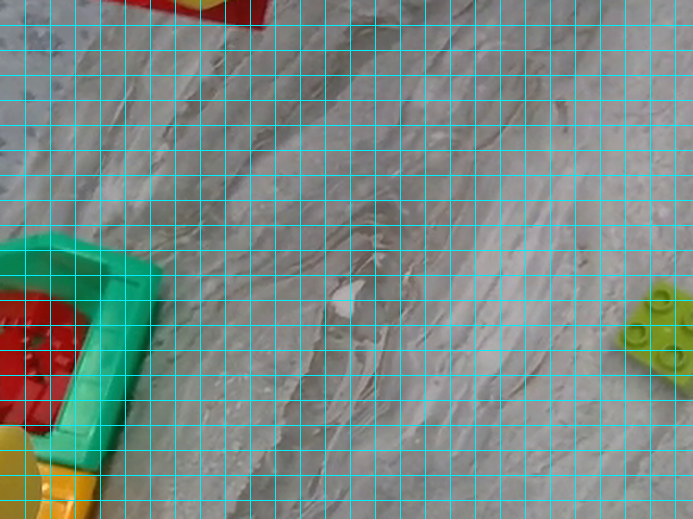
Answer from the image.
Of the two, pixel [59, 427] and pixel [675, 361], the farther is pixel [59, 427].
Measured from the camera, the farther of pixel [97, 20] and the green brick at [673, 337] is pixel [97, 20].
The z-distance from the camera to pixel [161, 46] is 61.6 cm.
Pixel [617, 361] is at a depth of 29.5 cm.
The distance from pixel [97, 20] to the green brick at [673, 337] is 64.8 cm.
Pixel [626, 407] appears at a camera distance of 28.6 cm.
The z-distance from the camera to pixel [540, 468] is 29.5 cm.
